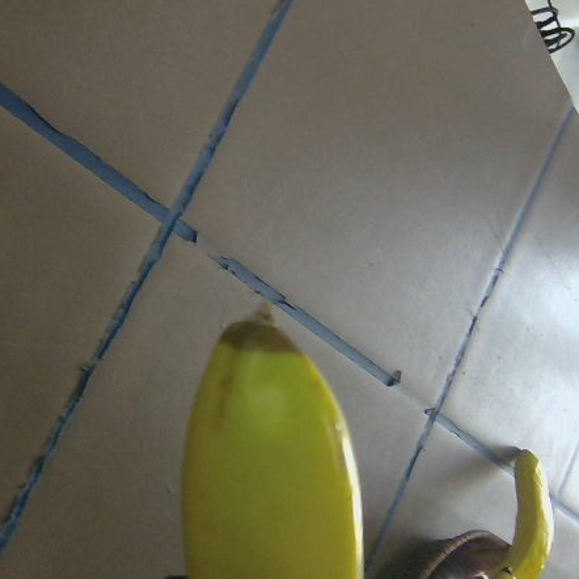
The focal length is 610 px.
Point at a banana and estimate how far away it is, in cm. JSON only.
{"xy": [273, 503], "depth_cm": 12.7}
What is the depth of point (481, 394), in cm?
70.2
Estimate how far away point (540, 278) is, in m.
0.737
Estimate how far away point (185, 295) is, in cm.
42.3
